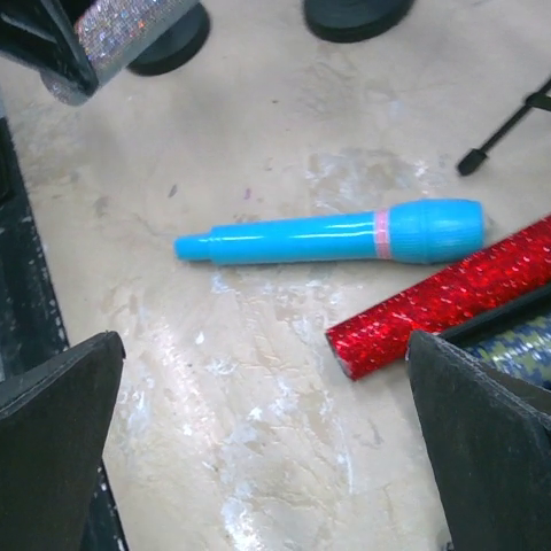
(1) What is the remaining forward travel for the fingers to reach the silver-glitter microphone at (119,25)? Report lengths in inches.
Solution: 10.6 inches
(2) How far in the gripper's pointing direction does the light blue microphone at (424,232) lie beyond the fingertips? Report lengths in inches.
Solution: 6.6 inches
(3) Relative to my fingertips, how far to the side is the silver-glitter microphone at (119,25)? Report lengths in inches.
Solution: left: 3.7 inches
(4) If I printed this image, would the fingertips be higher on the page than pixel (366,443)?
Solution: yes
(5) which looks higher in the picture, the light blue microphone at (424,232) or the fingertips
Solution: the light blue microphone at (424,232)
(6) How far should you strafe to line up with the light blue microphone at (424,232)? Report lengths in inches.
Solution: right: 4.2 inches
